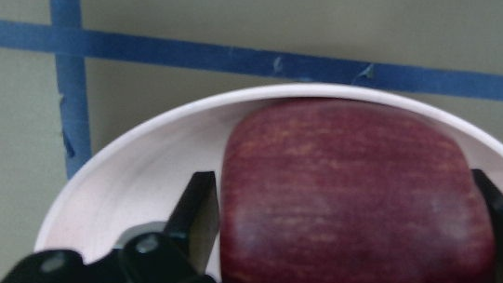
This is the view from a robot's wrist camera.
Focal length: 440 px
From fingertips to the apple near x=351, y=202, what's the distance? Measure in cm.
6.0
